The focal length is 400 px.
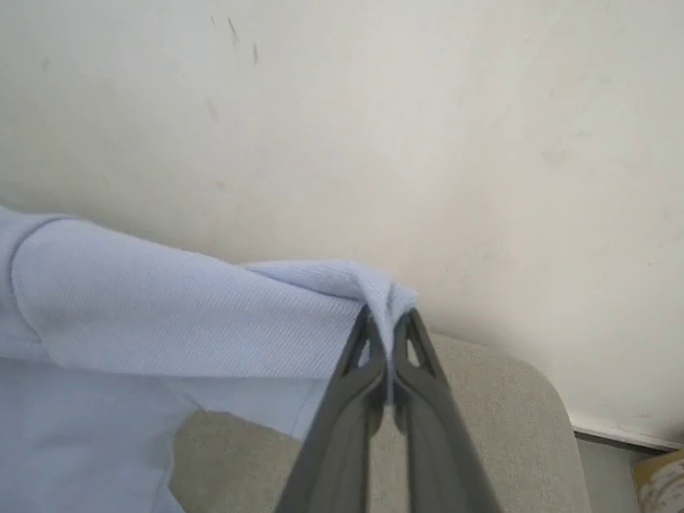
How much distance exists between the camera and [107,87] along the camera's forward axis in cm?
37.1

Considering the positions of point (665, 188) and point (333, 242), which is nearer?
point (665, 188)

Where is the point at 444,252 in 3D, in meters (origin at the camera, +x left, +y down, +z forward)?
(-0.116, -0.005, 0.448)

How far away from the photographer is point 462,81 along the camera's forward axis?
0.300 metres

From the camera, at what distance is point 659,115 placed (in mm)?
284

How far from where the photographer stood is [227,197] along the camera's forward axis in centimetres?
44.6

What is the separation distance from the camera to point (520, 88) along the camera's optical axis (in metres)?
0.294

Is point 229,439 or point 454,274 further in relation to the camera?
point 454,274

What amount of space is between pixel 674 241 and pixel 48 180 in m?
0.678

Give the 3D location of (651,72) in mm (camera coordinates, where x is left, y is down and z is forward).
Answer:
(-221, -133, 263)

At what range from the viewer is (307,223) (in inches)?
17.90

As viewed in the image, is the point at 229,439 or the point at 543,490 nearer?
the point at 229,439

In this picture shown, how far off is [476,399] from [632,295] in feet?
0.784

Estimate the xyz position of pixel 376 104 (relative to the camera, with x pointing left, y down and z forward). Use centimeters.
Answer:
(-2.8, -12.4, 33.0)

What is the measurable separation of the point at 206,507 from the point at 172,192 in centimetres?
31.0

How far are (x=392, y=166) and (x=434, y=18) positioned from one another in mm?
130

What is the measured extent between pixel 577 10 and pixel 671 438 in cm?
92.2

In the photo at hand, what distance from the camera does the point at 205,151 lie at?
40.5 cm

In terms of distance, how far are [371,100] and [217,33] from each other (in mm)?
124

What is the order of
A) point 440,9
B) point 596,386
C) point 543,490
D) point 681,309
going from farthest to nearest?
point 596,386
point 681,309
point 543,490
point 440,9

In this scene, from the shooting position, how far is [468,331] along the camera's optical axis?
22.23 inches

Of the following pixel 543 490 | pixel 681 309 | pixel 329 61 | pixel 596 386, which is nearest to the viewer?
pixel 329 61

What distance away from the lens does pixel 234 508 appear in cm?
28.9
